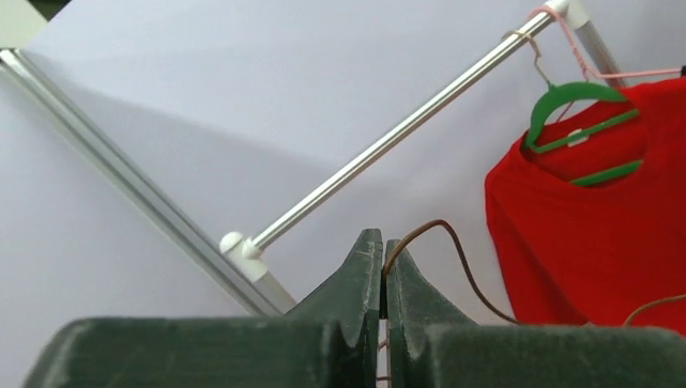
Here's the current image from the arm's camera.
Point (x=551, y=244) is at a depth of 66.0 cm.
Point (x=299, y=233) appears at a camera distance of 74.5 cm.
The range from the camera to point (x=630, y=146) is 49.2 cm.
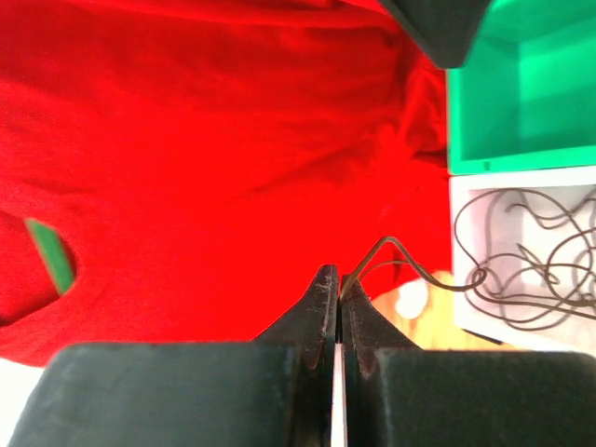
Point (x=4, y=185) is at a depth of 24.7 cm.
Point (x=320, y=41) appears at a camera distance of 29.1 cm.
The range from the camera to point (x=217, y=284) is 40.4 cm.
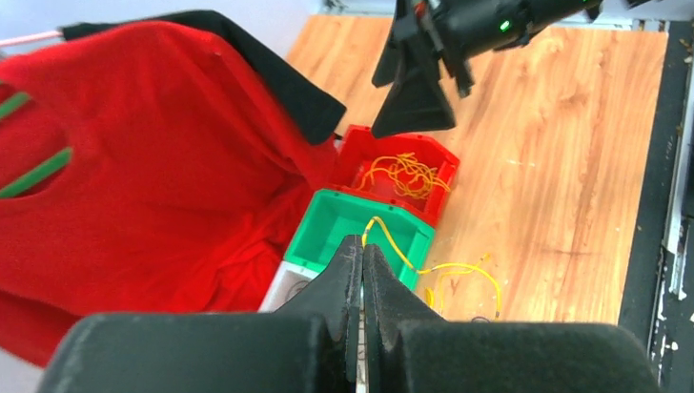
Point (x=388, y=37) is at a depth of 39.8 cm.
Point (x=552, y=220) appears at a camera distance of 56.9 cm.
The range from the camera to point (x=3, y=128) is 36.9 cm.
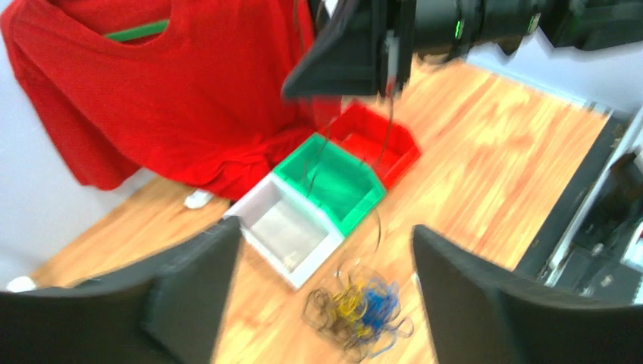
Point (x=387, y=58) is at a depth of 24.2 cm.
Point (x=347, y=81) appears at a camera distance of 27.1 cm.
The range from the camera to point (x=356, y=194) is 66.2 cm.
